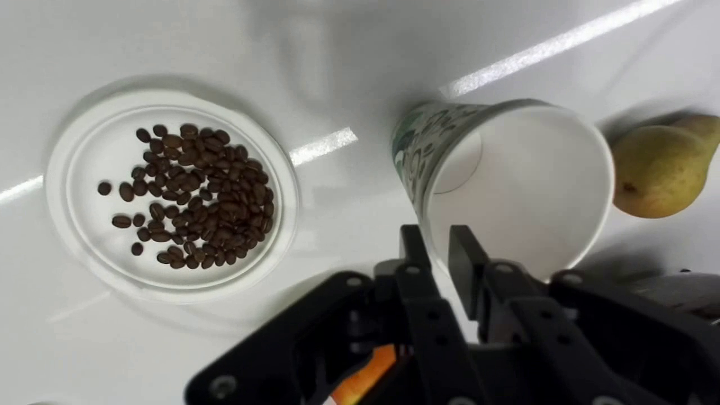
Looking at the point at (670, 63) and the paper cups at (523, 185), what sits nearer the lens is the paper cups at (523, 185).
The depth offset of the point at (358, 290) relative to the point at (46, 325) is -18.4 cm.
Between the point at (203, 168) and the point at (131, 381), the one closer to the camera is the point at (203, 168).
